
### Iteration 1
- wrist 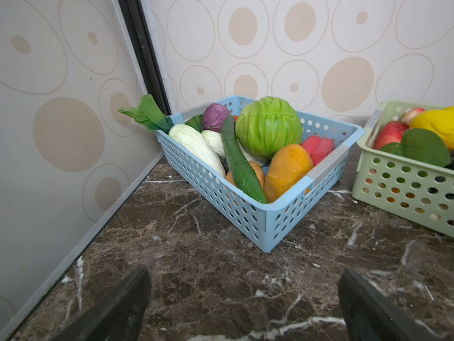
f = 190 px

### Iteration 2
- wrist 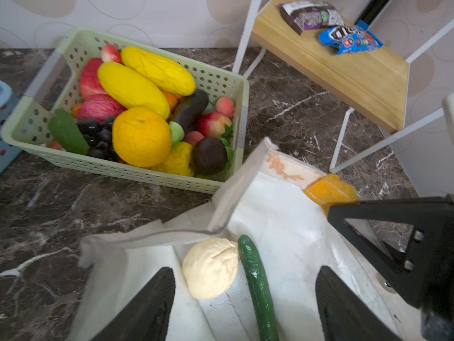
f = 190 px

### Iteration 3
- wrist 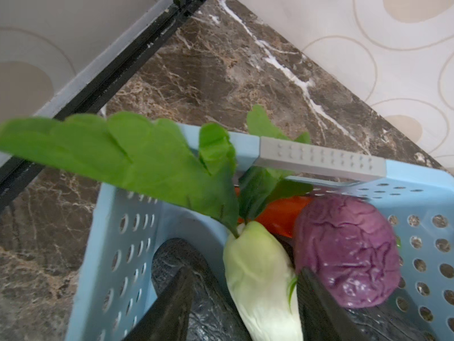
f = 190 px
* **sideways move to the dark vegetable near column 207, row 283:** left 23 mm
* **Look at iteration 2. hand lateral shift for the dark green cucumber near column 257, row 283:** right 21 mm
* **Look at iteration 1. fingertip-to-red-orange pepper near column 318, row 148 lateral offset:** right 111 mm
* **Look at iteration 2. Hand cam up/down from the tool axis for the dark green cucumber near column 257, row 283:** down
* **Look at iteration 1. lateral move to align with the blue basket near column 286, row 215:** right 50 mm
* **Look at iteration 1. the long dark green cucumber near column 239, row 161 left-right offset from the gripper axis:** left 2 mm
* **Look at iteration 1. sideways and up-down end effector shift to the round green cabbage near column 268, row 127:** right 35 mm, up 24 mm
